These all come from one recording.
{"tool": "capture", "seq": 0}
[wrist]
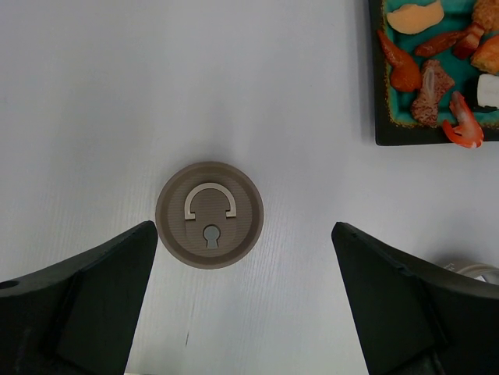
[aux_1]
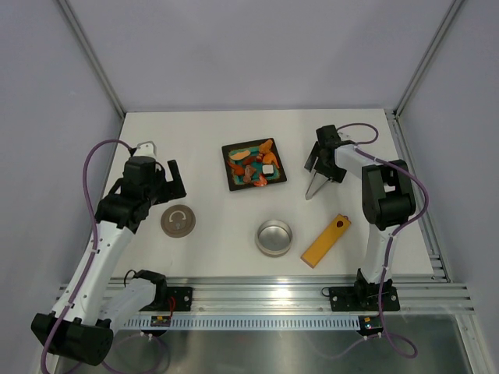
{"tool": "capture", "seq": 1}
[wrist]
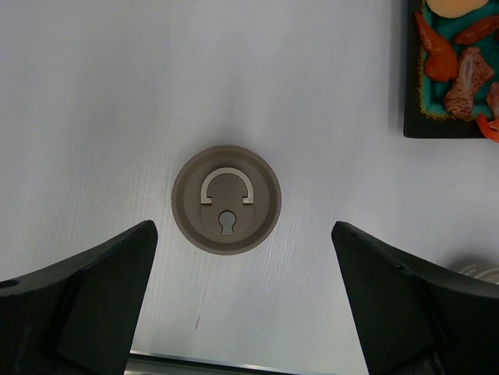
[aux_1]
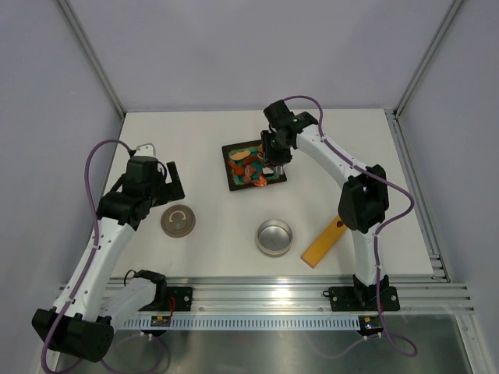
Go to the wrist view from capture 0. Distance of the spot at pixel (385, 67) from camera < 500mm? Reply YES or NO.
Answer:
YES
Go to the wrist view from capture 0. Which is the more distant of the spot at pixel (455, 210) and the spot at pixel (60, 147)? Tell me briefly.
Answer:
The spot at pixel (455, 210) is further.
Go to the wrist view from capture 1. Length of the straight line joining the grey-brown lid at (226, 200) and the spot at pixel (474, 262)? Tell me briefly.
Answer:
About 310mm apart.
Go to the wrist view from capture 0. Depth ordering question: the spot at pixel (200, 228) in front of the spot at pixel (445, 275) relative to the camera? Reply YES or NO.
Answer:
NO
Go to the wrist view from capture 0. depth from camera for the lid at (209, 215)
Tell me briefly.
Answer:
Depth: 326mm.
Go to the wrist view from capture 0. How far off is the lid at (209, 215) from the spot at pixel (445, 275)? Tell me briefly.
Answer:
Looks like 262mm.
